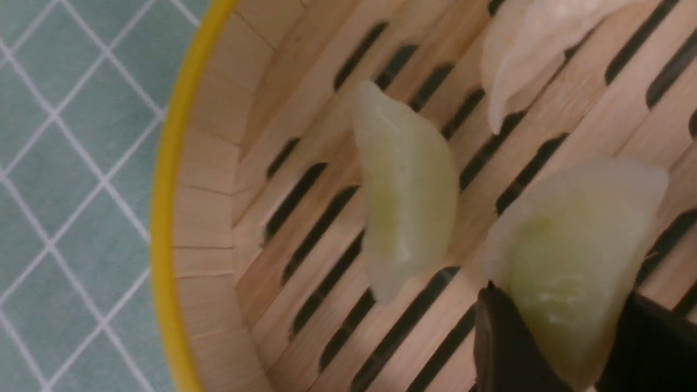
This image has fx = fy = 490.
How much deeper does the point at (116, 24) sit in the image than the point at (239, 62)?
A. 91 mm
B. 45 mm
A. 91 mm
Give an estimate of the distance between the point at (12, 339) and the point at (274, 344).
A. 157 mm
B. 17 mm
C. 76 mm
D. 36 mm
A. 157 mm
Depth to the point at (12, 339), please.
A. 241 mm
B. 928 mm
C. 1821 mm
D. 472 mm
A. 241 mm
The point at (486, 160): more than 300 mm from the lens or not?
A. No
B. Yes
A. No
